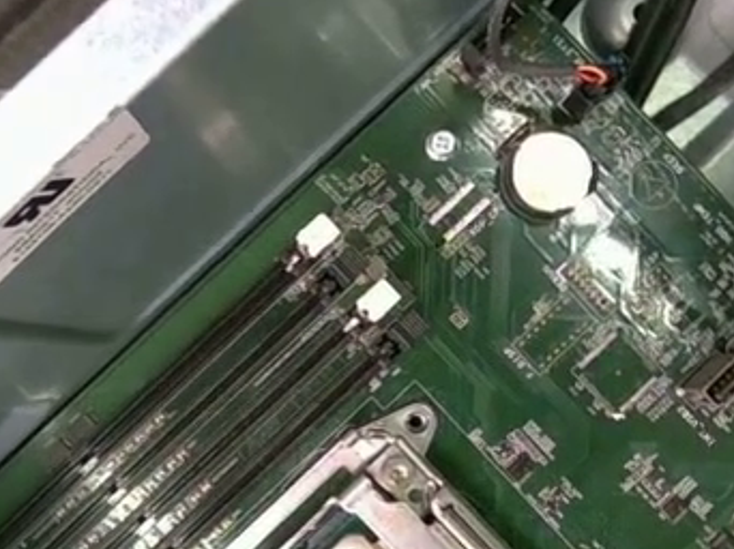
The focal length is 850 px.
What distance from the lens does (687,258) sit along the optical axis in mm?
220

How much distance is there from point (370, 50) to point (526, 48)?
0.220 feet

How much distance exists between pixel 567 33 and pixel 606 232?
52 millimetres

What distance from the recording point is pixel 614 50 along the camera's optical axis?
0.239 meters

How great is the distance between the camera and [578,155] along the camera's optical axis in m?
0.216

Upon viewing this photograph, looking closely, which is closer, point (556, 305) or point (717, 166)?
point (556, 305)

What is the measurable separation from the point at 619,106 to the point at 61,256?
0.153 m

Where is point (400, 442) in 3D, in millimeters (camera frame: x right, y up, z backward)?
(8, -42, -208)

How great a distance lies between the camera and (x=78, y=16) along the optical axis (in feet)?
0.213

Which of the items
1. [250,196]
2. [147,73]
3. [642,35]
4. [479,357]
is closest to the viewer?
[147,73]

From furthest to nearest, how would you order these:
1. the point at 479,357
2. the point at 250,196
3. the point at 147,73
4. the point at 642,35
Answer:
the point at 642,35 > the point at 479,357 > the point at 250,196 > the point at 147,73

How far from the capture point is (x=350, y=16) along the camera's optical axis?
14.0 cm

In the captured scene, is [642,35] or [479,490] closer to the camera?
[479,490]

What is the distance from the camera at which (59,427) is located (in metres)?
0.205

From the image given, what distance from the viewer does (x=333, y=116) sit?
0.195m

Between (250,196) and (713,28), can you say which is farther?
(713,28)

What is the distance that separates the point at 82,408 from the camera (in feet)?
0.676

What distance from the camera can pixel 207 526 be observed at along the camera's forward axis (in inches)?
8.05

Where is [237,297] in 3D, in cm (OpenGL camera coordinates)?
(-3.2, -0.6, -21.0)

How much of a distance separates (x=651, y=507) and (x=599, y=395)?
0.031 meters

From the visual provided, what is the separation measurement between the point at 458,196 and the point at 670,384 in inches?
2.83

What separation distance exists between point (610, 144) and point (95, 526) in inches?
6.34

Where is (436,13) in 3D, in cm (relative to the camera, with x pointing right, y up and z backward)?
(1.5, 5.7, -19.1)
